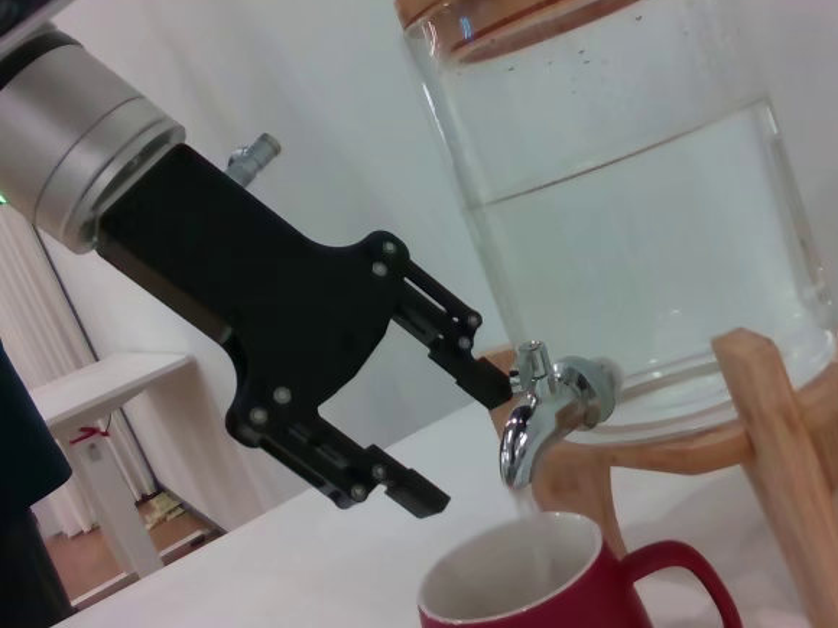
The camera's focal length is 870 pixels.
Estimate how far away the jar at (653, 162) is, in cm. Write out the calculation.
Actual size: about 14.2 cm
Edges: (472, 223), (774, 122)
Size in the image = sqrt((774 - 472)^2 + (223 - 122)^2) = 318 px
Depth = focal length * actual size / size in the image = 870 * 14.2 / 318 = 38.8 cm
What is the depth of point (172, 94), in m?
1.408
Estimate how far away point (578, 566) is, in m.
0.391
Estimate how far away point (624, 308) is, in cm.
38.9
